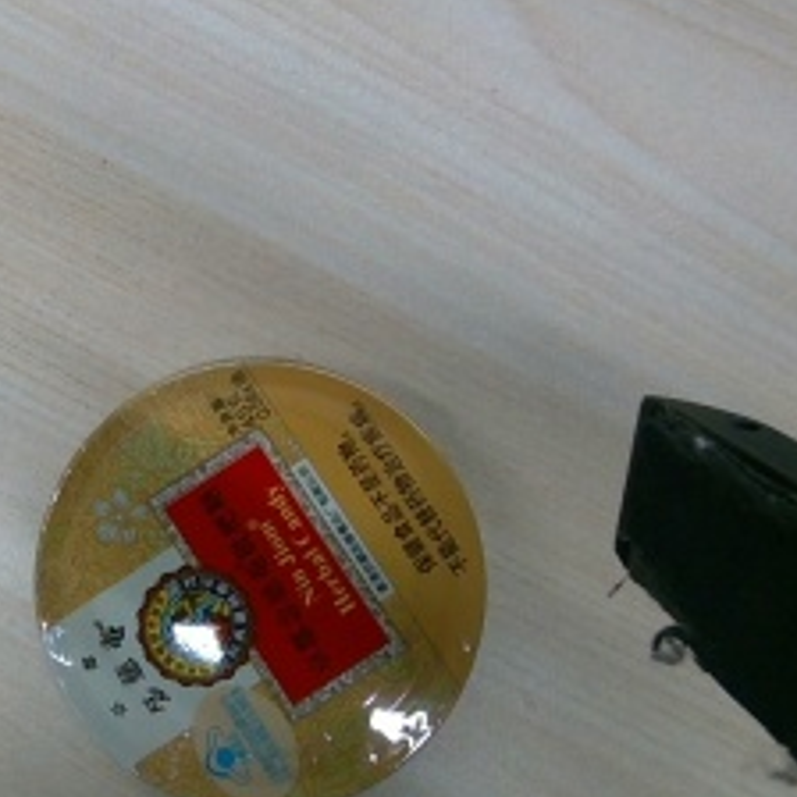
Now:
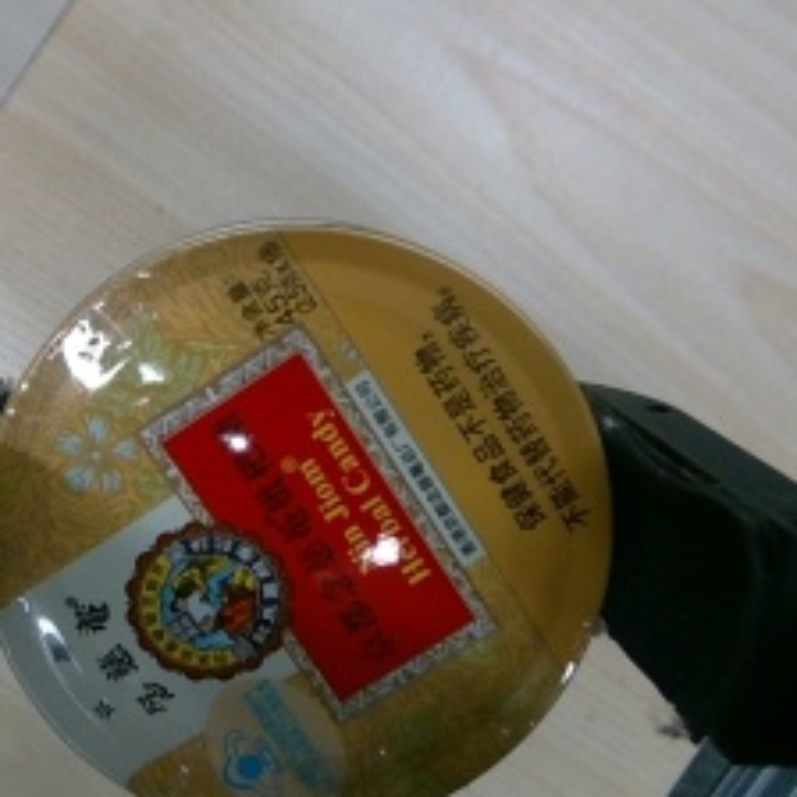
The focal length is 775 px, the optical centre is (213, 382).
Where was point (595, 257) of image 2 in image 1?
[654, 157]
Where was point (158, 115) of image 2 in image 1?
[93, 54]
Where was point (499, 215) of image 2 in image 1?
[524, 119]
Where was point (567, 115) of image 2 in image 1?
out of view
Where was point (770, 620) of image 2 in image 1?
on the gripper
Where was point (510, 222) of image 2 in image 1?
[539, 126]
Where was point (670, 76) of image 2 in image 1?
out of view
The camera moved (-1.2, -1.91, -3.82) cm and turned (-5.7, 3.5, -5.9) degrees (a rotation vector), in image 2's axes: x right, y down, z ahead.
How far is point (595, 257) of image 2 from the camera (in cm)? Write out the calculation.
Match in image 1: (654, 157)
Lens distortion: small
With the camera's turn undone = (654, 157) rotated by (5.7, -3.5, 5.9) degrees = (630, 125)
Shift in y = 125 − 257 = -132 px
Pixels from centre = 125 − 382 = -257 px
Depth = (focal length × move down − pixels from centre × move ahead) ÷ shift = (775 × (-1.91) − (-257) × (-3.82)) ÷ (-132) = (-1480.25 − 981.74) ÷ (-132) = -2461.99 ÷ (-132) = 18.7 cm
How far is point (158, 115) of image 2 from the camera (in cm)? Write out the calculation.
Match in image 1: (93, 54)
Lens distortion: small
With the camera's turn undone = (93, 54) rotated by (5.7, -3.5, 5.9) degrees = (77, -59)
Shift in y = -59 − 115 = -174 px
Pixels from centre = -59 − 382 = -441 px
Depth = (focal length × move down − pixels from centre × move ahead) ÷ shift = (775 × (-1.91) − (-441) × (-3.82)) ÷ (-174) = (-1480.25 − 1684.62) ÷ (-174) = -3164.87 ÷ (-174) = 18.2 cm
